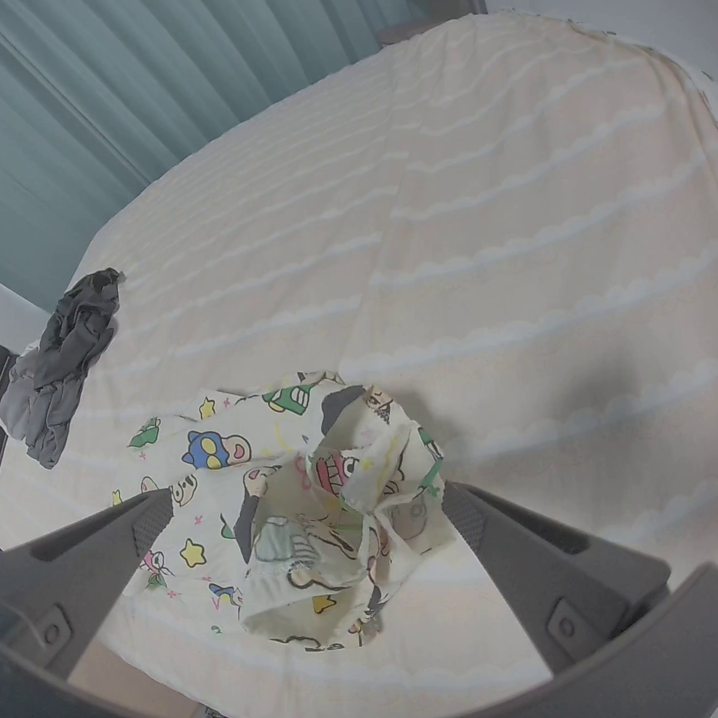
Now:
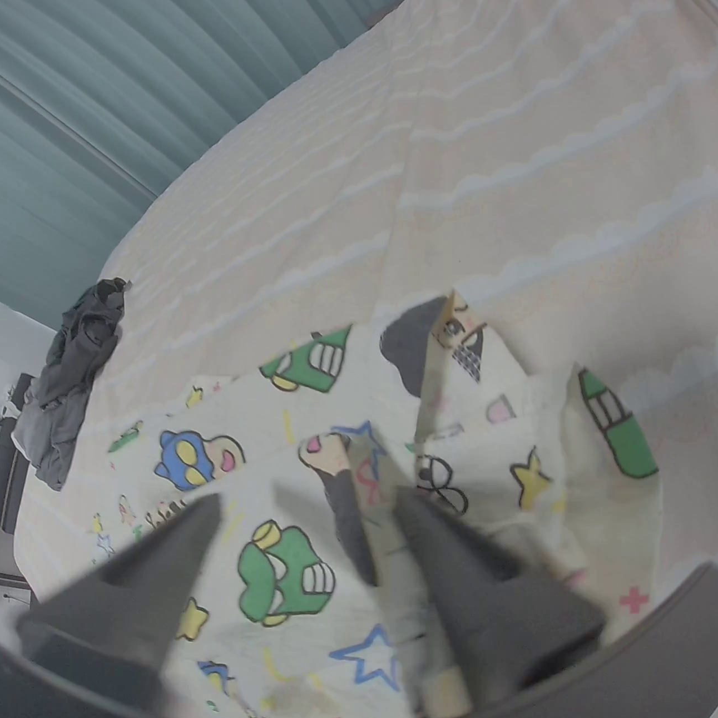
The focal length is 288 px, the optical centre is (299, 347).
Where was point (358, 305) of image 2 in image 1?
[331, 352]
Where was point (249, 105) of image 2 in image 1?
[252, 103]
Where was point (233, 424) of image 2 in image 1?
[243, 428]
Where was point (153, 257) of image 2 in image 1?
[149, 254]
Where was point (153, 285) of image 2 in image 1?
[151, 285]
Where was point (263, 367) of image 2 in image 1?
[264, 395]
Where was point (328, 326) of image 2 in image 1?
[308, 368]
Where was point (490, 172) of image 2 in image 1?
[442, 261]
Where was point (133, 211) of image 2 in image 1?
[123, 192]
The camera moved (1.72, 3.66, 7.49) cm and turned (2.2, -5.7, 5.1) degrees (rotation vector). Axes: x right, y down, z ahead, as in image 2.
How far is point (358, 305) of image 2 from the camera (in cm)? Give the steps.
In image 1: (331, 352)
Lens distortion: small
With the camera's turn undone = (331, 352) rotated by (-2.2, 5.7, -5.1) degrees = (361, 359)
Parallax in y = 359 - 305 = 54 px
Pixels from centre = 359 - 347 = 12 px
Depth = (focal length * move down - pixels from centre * move ahead) / parallax = (288 * 3.66 - 12 * 7.49) / 54 = (1054.08 - 89.88) / 54 = 964.2 / 54 = 17.9 cm
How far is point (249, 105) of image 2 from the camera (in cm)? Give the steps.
In image 1: (252, 103)
Lens distortion: too large to triangulate
Depth ~ 106.7 cm
